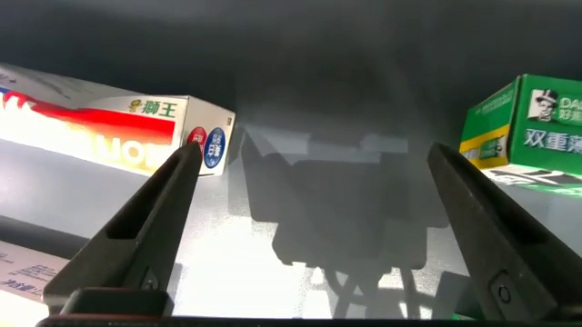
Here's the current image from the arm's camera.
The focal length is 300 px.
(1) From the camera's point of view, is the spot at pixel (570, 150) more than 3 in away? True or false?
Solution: True
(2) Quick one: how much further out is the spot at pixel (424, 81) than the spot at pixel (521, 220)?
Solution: Approximately 3.1 in
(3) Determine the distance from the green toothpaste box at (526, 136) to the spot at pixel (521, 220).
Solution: Approximately 1.7 in
